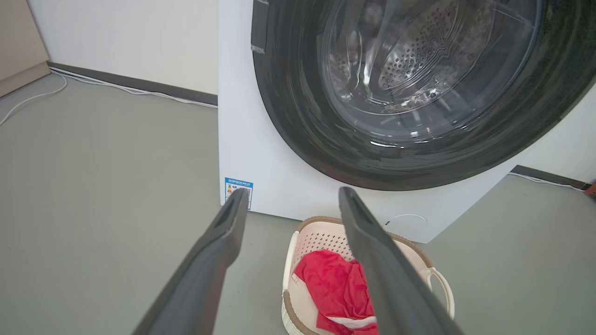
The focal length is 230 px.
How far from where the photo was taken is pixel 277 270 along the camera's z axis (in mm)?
588

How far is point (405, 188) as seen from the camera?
20.78 inches

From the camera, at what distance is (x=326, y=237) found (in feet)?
1.868
